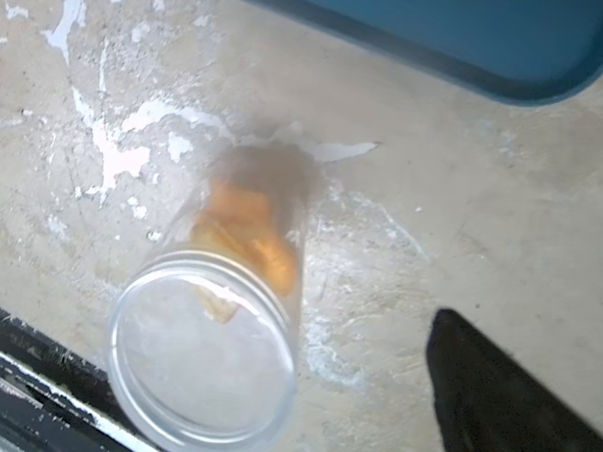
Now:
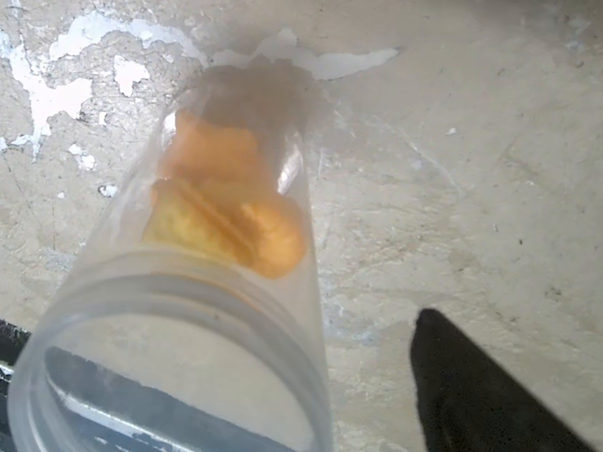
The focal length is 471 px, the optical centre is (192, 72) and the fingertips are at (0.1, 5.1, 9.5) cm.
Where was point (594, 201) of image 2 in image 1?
[533, 276]
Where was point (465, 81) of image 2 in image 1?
[426, 171]
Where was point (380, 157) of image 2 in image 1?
[364, 226]
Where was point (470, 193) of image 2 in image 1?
[435, 261]
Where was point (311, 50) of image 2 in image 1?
[313, 139]
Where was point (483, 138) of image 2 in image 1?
[442, 217]
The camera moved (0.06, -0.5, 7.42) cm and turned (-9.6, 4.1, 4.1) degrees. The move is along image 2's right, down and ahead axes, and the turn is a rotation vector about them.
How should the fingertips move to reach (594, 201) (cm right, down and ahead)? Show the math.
Match in image 1: (533, 276)
Lens distortion: small
Without the rotation = (533, 276) rotated by (9.6, -4.1, -4.1) degrees = (478, 160)
Disparity in x = 478 - 594 = -116 px
Pixels from centre = 478 - 192 = 286 px
Depth = (focal length * move right - pixels from centre * move ahead) / disparity = (471 * 0.06 - 286 * 7.42) / (-116) = (28.26 - 2122.12) / (-116) = -2093.86 / (-116) = 18.1 cm
Right of the camera ~ 15.5 cm
Down from the camera ~ 4.6 cm
From the fingertips = (right, down, depth) - fingertips = (15.5, 4.6, 18.1) - (0.1, 5.1, 9.5) = (15.4, -0.5, 8.6) cm
Would the fingertips close on that exact spot? no
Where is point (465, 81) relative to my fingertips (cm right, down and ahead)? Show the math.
Match in image 1: (426, 171)
Lens distortion: small
Without the rotation = (426, 171) rotated by (9.6, -4.1, -4.1) degrees = (385, 74)
Disparity in x = 385 - 465 = -80 px
Pixels from centre = 385 - 192 = 193 px
Depth = (focal length * move right - pixels from centre * move ahead) / disparity = (471 * 0.06 - 193 * 7.42) / (-80) = (28.26 - 1432.06) / (-80) = -1403.8 / (-80) = 17.5 cm
Right of the camera = (x - centre x) * depth / focal length = (465 - 192) * 17.5 / 471 = 10.1 cm
Down from the camera = (y - centre y) * depth / focal length = (81 - 72) * 17.5 / 471 = 0.3 cm
From the fingertips = (right, down, depth) - fingertips = (10.1, 0.3, 17.5) - (0.1, 5.1, 9.5) = (10.0, -4.8, 8.0) cm
Would the fingertips close on that exact spot? no
